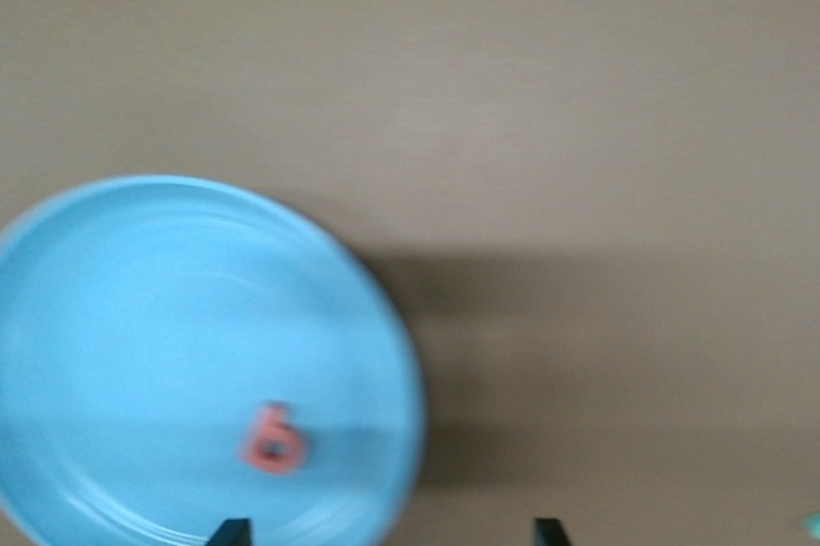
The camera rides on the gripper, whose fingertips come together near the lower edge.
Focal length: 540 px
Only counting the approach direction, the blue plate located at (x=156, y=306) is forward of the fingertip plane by 8.1 cm.
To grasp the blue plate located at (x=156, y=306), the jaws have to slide left.
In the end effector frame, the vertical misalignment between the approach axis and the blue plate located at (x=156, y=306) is 6.7 cm up.
